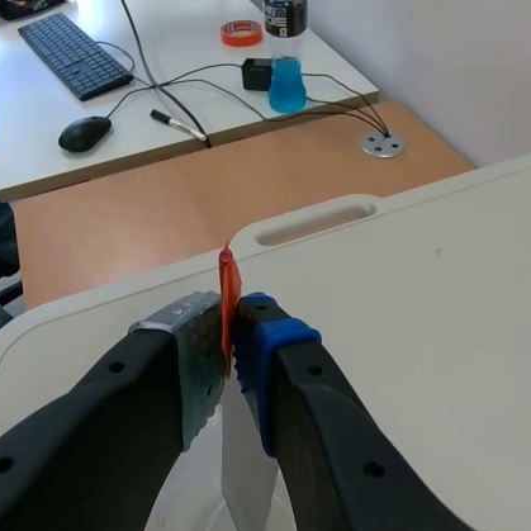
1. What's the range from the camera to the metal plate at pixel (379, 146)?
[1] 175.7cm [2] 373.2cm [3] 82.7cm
3
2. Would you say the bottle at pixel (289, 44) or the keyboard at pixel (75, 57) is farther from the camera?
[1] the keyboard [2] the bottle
1
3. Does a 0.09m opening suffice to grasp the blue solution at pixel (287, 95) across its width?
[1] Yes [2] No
1
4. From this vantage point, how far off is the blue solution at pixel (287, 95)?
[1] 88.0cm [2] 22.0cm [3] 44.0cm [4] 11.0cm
1
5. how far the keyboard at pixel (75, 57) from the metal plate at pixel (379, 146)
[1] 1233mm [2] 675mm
2
